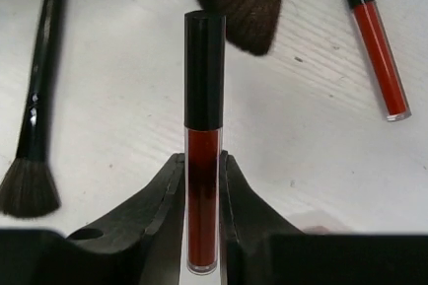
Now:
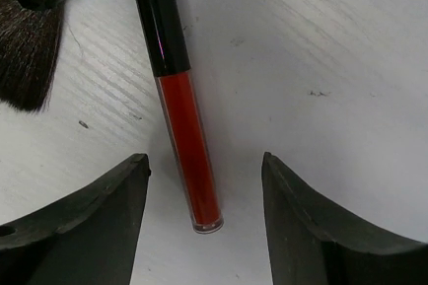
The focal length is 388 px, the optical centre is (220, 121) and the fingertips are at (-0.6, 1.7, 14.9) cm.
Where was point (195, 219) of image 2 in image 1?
[388, 111]
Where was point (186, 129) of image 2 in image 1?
[376, 41]
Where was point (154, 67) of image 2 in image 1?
[351, 3]
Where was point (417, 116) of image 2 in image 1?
out of view
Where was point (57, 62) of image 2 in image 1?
[279, 18]
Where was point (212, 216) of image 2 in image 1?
[400, 108]
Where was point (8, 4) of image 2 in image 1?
out of view
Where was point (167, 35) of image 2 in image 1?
out of view
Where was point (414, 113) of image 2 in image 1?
out of view
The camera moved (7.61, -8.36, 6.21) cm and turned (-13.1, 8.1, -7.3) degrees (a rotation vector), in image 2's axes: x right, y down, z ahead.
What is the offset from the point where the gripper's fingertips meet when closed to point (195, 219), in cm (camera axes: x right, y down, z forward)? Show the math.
In image 1: (388, 111)
Lens distortion: small
Without the rotation = (388, 111) rotated by (13.1, -8.1, 7.3) degrees = (335, 41)
Shift in y = 41 − 219 = -178 px
Pixels from centre = 41 − 121 = -80 px
Depth = (focal length × move down − pixels from centre × move ahead) ÷ shift = (388 × (-8.36) − (-80) × 6.21) ÷ (-178) = (-3243.68 − (-496.8)) ÷ (-178) = -2746.88 ÷ (-178) = 15.4 cm
Right of the camera = (x − centre x) × depth ÷ focal length = (195 − 220) × 15.4 ÷ 388 = -1.0 cm
Down from the camera = (y − centre y) × depth ÷ focal length = (219 − 121) × 15.4 ÷ 388 = 3.9 cm
From the fingertips = (right, down, depth) − fingertips = (-1.0, 3.9, 15.4) − (-0.6, 1.7, 14.9) = (-0.4, 2.2, 0.5) cm
Would the fingertips close on that exact spot? maybe
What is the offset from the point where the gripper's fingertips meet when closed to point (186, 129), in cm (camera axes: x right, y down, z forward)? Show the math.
In image 1: (376, 41)
Lens distortion: small
Without the rotation = (376, 41) rotated by (13.1, -8.1, 7.3) degrees = (338, -33)
Shift in y = -33 − 129 = -162 px
Pixels from centre = -33 − 121 = -154 px
Depth = (focal length × move down − pixels from centre × move ahead) ÷ shift = (388 × (-8.36) − (-154) × 6.21) ÷ (-162) = (-3243.68 − (-956.34)) ÷ (-162) = -2287.34 ÷ (-162) = 14.1 cm
Right of the camera = (x − centre x) × depth ÷ focal length = (186 − 220) × 14.1 ÷ 388 = -1.2 cm
Down from the camera = (y − centre y) × depth ÷ focal length = (129 − 121) × 14.1 ÷ 388 = 0.3 cm
From the fingertips = (right, down, depth) − fingertips = (-1.2, 0.3, 14.1) − (-0.6, 1.7, 14.9) = (-0.6, -1.4, -0.8) cm
Would the fingertips close on that exact spot? maybe
